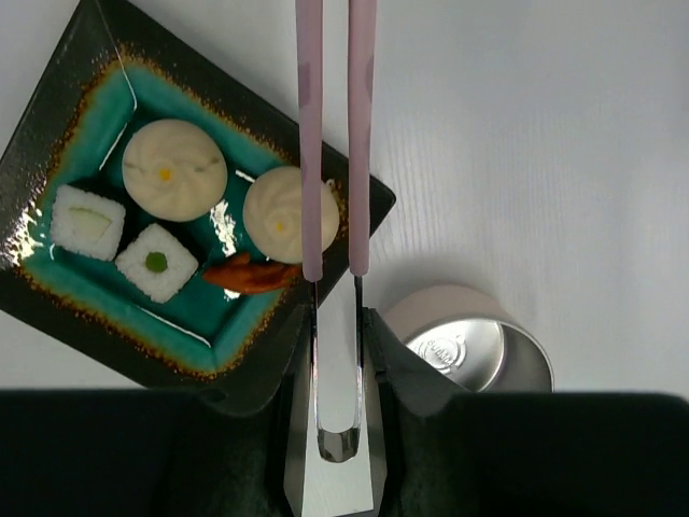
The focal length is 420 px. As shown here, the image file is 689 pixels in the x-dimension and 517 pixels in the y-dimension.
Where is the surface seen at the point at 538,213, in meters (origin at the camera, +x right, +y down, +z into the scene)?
(0.136, -0.034, 0.295)

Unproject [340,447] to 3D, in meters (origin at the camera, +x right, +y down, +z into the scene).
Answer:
(-0.002, 0.078, 0.176)

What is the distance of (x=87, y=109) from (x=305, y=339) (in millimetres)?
225

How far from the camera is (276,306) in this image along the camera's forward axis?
0.287m

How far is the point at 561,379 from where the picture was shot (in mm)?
338

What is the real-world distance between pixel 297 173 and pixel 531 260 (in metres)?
0.182

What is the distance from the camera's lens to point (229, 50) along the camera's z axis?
0.254 metres

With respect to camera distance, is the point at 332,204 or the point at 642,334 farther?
the point at 642,334

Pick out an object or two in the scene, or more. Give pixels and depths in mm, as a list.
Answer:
- steel lunch box [474,350]: 321 mm
- dark tray [43,102]: 238 mm

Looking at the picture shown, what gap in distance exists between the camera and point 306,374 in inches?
4.12

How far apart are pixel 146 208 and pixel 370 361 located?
195 millimetres

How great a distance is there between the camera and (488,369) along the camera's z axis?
324 mm

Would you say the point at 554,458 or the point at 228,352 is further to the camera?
the point at 228,352

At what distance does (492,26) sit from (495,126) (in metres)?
0.060

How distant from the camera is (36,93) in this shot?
0.776 ft

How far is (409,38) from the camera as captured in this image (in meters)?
0.257

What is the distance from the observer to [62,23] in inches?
9.60

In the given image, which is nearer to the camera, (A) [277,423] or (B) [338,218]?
(A) [277,423]
